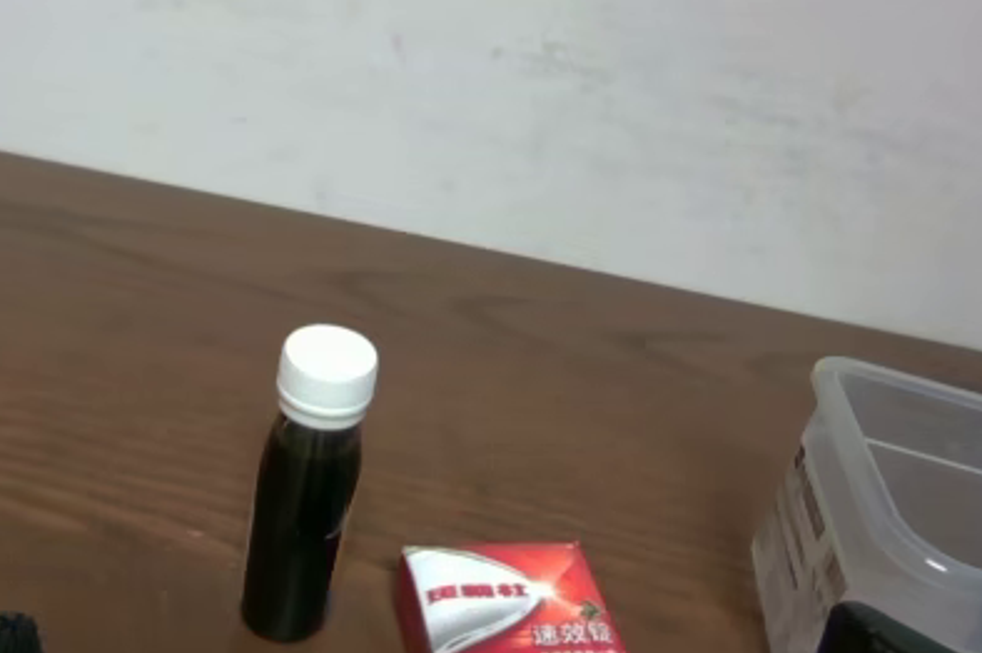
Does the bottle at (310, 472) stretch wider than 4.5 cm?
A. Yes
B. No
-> B
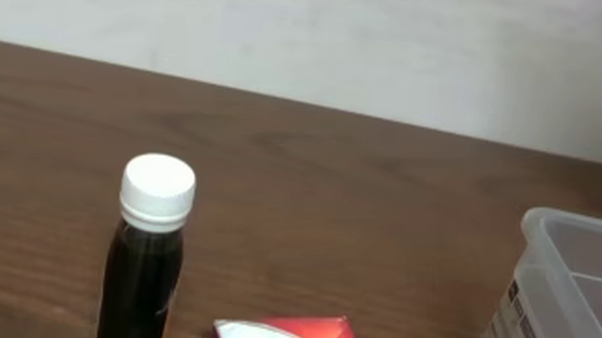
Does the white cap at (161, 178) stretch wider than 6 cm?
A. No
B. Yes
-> A
